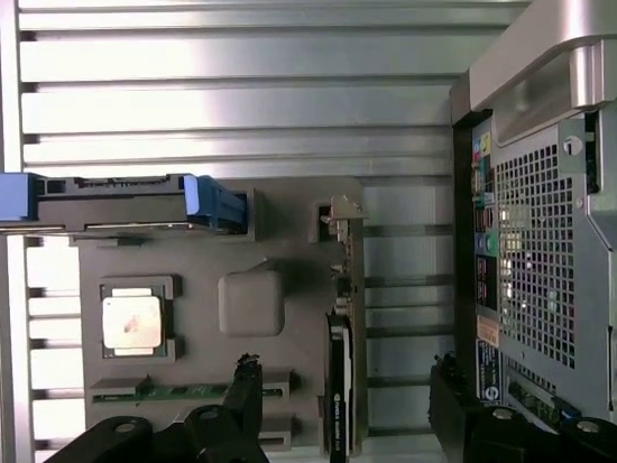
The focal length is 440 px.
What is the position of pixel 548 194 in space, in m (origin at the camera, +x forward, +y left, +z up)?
(0.225, -0.125, 0.019)

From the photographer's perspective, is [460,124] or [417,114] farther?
[417,114]

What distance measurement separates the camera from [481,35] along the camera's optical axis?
34.6 centimetres

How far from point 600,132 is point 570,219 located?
0.04m

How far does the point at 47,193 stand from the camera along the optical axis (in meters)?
0.20

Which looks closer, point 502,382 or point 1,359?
point 502,382

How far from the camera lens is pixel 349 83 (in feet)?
1.15

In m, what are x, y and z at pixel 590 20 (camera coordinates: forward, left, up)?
(0.180, -0.118, 0.089)

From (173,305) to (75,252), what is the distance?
0.292 ft

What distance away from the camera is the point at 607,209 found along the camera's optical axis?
192mm

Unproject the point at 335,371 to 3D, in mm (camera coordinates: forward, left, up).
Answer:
(268, -17, -86)

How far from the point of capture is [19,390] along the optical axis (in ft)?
1.15

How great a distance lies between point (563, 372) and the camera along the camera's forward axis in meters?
0.21

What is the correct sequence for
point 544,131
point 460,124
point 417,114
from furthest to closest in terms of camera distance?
point 417,114
point 460,124
point 544,131

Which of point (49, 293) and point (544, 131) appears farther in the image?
point (49, 293)

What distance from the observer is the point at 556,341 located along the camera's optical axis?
0.22 m

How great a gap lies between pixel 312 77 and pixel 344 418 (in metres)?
0.25

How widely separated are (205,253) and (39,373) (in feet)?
0.54

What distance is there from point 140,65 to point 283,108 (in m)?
0.12

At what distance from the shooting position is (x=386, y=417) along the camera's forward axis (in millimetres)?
346

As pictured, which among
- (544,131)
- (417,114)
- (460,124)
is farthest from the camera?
(417,114)

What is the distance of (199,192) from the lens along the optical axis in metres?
0.18

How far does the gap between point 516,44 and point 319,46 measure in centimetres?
16.7
